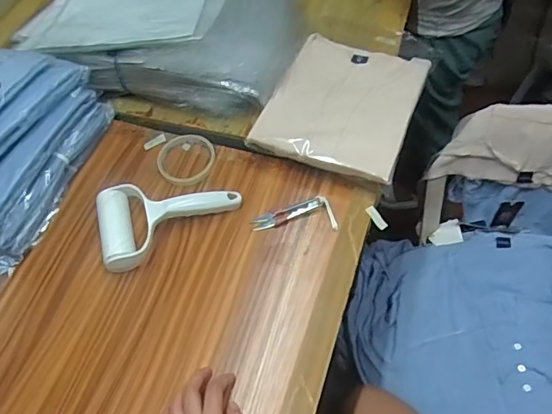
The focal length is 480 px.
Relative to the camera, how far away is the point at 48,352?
1.930 ft

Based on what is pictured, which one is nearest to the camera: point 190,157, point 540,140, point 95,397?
point 95,397

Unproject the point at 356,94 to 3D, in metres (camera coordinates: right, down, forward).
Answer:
(0.120, -0.169, 0.721)

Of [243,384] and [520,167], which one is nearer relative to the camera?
[243,384]

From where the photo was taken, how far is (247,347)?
582 mm

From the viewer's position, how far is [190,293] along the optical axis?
62.0 cm

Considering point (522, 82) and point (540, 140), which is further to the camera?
point (522, 82)

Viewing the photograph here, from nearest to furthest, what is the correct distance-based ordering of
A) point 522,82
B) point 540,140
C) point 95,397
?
1. point 95,397
2. point 540,140
3. point 522,82

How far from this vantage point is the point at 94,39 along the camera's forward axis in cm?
75.3

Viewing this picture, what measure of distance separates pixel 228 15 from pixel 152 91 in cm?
16.9

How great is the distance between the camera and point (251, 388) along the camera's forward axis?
0.553 m

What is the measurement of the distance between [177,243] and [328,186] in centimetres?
22.6

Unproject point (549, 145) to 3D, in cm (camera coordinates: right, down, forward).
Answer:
(48.7, -10.9, 86.2)

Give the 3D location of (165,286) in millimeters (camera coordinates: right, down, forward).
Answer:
(-143, 103, 624)

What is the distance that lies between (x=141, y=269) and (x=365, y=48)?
0.512 meters

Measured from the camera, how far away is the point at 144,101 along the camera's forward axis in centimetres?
79.0

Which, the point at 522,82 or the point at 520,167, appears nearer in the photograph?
the point at 520,167

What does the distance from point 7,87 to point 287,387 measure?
1.754 ft

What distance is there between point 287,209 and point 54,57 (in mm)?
409

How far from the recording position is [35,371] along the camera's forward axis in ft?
1.893

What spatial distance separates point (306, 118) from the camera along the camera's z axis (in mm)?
688

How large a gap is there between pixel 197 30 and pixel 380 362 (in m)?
0.675

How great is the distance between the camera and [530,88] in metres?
1.661
